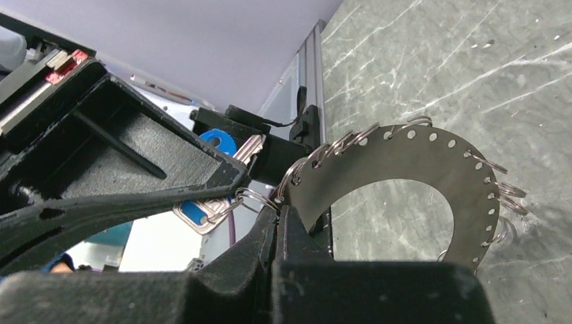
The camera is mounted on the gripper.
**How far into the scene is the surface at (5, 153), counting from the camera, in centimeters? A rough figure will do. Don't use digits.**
fifteen centimetres

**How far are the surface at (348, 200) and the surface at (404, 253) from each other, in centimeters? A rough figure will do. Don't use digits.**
ten centimetres

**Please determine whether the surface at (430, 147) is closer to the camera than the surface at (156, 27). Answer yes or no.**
yes

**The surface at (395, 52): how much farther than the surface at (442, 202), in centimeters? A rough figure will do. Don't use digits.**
twelve centimetres

